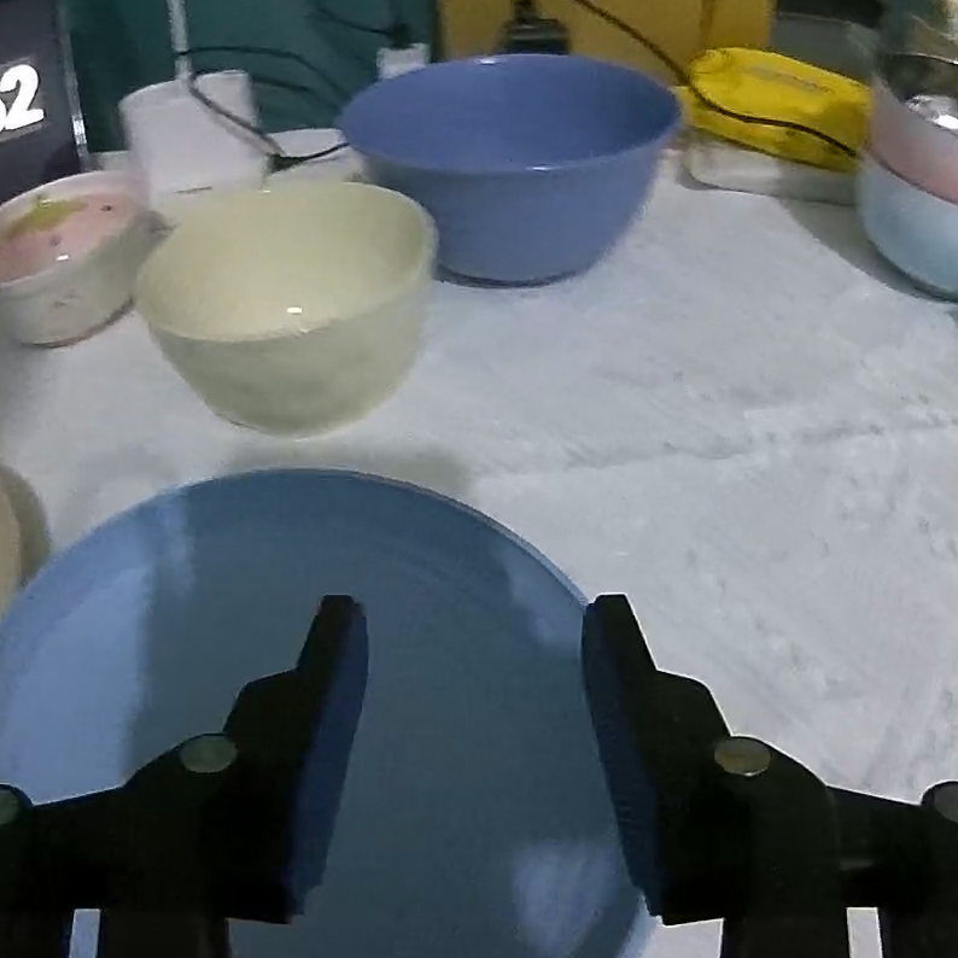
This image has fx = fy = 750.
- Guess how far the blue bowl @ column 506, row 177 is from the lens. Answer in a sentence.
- The blue bowl @ column 506, row 177 has a depth from the camera of 28.0 cm.
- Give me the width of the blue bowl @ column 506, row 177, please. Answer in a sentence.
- The width across the blue bowl @ column 506, row 177 works out to 12.1 cm.
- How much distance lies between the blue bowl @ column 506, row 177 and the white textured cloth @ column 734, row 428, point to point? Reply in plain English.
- Straight-line distance, the blue bowl @ column 506, row 177 to the white textured cloth @ column 734, row 428: 13.3 cm.
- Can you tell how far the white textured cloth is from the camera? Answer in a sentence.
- The white textured cloth lies at roughly 28.1 cm from the camera.
